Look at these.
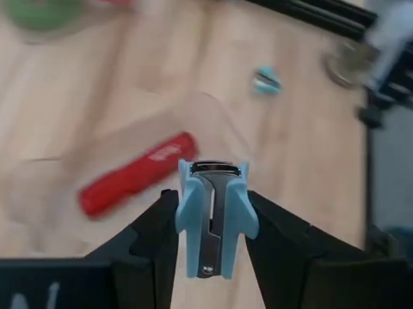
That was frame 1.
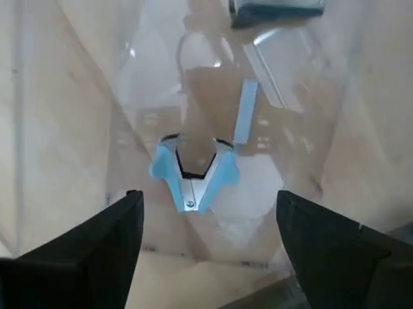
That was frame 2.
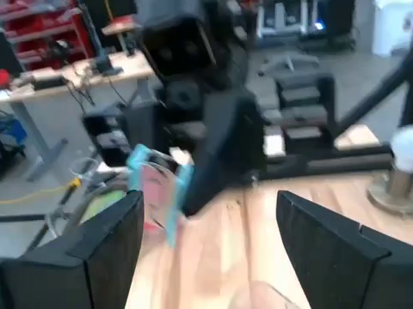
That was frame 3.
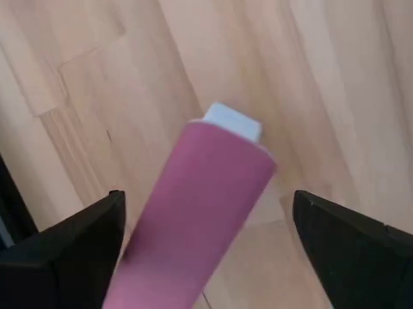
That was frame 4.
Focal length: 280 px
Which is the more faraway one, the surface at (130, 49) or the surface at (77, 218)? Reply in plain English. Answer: The surface at (130, 49), I'd say.
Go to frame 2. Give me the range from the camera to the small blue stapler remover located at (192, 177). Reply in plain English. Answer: I'd estimate 6.9 in.
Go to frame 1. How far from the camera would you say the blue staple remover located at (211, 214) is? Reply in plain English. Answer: About 4.0 in.
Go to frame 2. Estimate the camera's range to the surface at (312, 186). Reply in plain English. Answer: Around 7.9 in.
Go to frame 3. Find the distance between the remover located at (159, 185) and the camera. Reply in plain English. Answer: Roughly 4.5 in.
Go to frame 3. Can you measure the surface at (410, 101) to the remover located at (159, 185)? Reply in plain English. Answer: roughly 22.6 in
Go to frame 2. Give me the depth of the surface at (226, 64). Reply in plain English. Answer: Around 7.1 in.
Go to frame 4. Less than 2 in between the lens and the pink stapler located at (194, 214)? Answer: No.
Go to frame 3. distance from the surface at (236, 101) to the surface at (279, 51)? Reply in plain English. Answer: About 157.4 in.
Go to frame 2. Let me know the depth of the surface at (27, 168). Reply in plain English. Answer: Looks like 7.5 in.
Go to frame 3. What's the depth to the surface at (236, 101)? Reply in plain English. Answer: Estimated at 6.5 in.
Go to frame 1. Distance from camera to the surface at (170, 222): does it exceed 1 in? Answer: Yes.
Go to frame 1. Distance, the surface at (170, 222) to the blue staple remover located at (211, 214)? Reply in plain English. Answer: Somewhere around 1.0 in.
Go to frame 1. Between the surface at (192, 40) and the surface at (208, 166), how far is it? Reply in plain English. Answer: Looks like 17.5 in.
